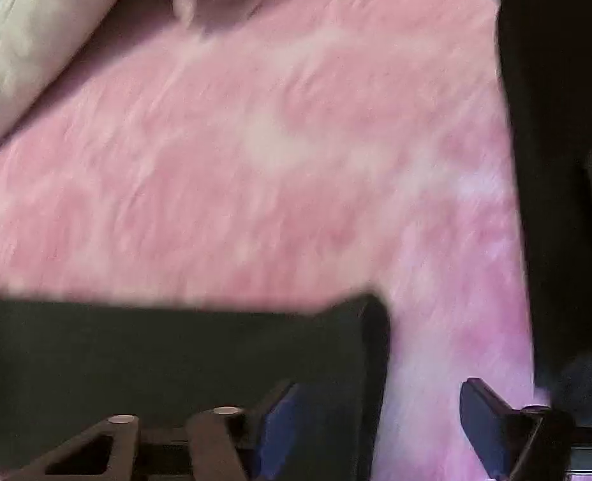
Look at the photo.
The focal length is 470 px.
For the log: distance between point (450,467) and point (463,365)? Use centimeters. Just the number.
4.0
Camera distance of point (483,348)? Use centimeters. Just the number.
16.7
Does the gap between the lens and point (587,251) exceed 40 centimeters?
No
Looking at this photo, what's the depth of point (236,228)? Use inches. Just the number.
9.7
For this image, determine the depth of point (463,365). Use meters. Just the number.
0.166
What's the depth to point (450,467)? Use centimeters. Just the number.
14.6
